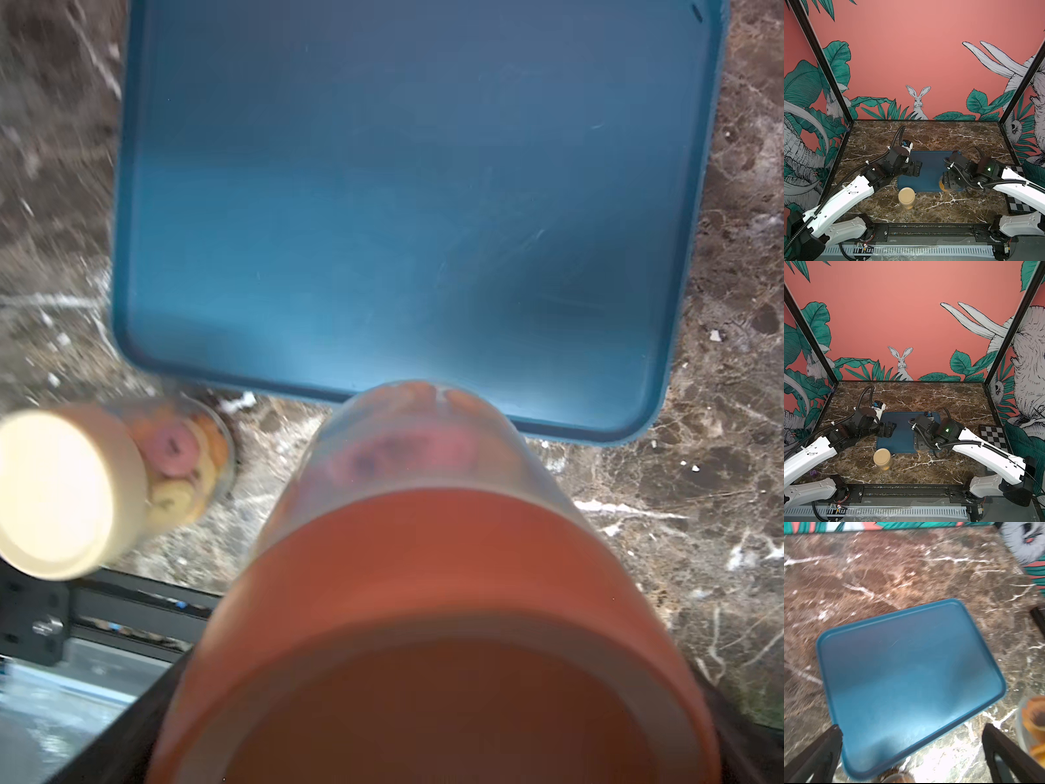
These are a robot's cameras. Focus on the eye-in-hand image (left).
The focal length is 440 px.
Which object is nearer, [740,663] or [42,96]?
[740,663]

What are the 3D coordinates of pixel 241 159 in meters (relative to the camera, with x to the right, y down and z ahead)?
(-0.101, -0.148, 0.316)

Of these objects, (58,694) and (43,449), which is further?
(58,694)

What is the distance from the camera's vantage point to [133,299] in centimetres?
34.0

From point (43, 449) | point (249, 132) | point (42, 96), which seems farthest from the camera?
point (42, 96)

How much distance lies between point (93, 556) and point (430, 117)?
0.990ft

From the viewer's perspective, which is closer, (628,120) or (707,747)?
(707,747)

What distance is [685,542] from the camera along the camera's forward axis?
266mm

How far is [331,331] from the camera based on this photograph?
30.7 cm

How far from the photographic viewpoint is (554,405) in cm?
27.6

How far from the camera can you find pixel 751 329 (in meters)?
0.252

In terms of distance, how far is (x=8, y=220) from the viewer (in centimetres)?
36.1

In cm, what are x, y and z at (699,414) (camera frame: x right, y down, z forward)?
(19.4, 1.4, 26.0)

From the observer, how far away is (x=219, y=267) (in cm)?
32.3

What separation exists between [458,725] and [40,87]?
465 millimetres

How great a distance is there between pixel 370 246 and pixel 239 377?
0.126 metres

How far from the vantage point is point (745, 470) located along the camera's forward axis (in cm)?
25.6

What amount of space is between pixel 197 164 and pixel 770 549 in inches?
17.66

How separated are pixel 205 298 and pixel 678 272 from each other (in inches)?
12.31

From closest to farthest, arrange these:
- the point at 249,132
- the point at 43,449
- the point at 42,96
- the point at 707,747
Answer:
the point at 707,747 → the point at 43,449 → the point at 249,132 → the point at 42,96

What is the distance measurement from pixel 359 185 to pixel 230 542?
0.254m

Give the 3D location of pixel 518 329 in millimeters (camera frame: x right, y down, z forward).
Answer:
(83, -37, 278)

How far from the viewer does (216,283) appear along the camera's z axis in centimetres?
32.4
